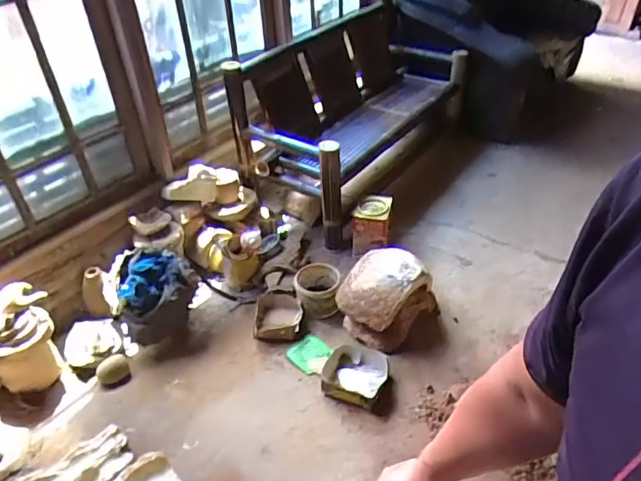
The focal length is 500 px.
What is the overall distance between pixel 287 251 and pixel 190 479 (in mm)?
967

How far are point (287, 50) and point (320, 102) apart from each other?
1.601ft

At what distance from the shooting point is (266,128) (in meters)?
2.14

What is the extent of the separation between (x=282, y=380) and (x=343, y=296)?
1.191ft

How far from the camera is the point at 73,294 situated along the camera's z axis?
1.80 meters

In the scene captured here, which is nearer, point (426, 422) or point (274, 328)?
point (426, 422)

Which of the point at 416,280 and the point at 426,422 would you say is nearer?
the point at 426,422

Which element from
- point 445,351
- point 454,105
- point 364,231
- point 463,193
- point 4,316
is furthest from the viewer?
point 454,105

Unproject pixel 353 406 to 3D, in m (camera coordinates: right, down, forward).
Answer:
(0.110, 0.548, 1.649)

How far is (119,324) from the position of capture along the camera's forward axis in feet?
5.90

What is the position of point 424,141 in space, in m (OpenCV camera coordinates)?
(0.529, -0.506, 2.545)

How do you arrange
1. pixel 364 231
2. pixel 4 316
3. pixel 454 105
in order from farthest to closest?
pixel 454 105
pixel 364 231
pixel 4 316

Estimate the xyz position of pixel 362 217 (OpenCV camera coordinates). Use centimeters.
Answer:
(17.4, -9.3, 205.8)

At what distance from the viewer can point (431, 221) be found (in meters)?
2.23

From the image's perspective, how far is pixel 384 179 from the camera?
2.45 metres

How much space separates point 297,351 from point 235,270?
428 millimetres

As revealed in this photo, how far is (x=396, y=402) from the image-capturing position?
5.488 ft

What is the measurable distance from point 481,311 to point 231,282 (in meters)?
0.99

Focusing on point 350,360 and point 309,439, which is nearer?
point 309,439

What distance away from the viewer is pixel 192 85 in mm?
1987

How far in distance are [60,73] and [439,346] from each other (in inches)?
62.23

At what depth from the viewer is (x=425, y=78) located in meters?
2.56

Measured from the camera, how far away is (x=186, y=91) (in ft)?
6.46
